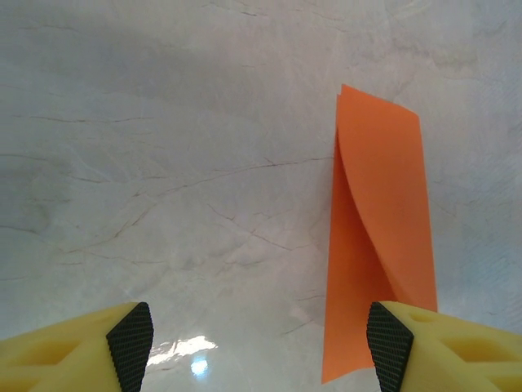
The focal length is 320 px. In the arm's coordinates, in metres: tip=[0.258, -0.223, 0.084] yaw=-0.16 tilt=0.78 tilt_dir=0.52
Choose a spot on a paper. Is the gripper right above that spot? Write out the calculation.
Paper: pixel (380, 229)
Where the gripper would land: (169, 275)
Error right in the image ≈ 0.163 m
Error up in the image ≈ 0.011 m
Image right, in the arm's axes = (cos(yaw), sin(yaw)) = (cos(-0.16), sin(-0.16)) = (0.987, -0.159)
Image up, in the arm's axes = (-sin(yaw), cos(yaw)) = (0.159, 0.987)
Move = error right × image right + error up × image up = 0.163 × (0.987, -0.159) + 0.011 × (0.159, 0.987) = (0.163, -0.015) m
Target = tip + move = (0.258, -0.223) + (0.163, -0.015) = (0.421, -0.238) m
Distance to move = √(0.163² + (-0.015)²) = 0.164 m
Lined up (within 0.02 m)? 0.164 ≥ 0.02, so no
